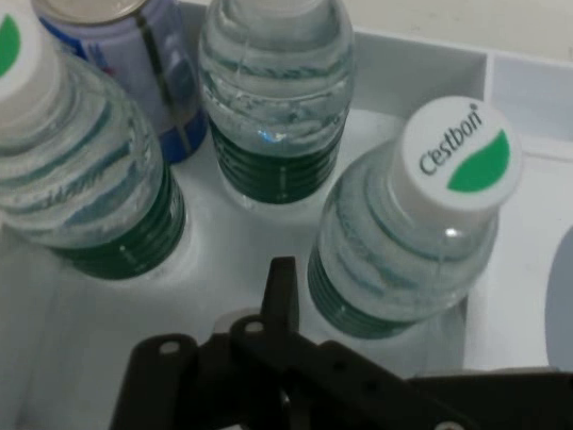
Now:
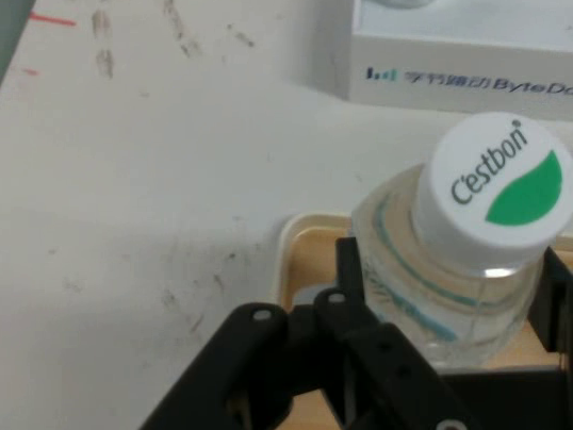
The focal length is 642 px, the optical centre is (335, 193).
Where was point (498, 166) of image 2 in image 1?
moved
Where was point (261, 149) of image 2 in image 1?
out of view
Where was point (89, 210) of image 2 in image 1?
out of view
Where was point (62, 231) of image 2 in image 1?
out of view
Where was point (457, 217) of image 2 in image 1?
moved
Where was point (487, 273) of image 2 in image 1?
moved
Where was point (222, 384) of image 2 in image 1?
on the gripper
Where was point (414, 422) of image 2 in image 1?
on the gripper
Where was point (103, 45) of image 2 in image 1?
out of view
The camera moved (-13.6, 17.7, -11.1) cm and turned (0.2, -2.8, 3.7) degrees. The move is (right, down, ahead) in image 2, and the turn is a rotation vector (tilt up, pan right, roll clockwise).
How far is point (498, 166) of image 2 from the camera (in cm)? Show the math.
Match in image 1: it moved, so can't triangulate
Estimated depth ≈ 14.4 cm
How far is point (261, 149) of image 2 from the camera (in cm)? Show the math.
Match in image 1: out of view, so can't triangulate
Estimated depth ≈ 40.6 cm
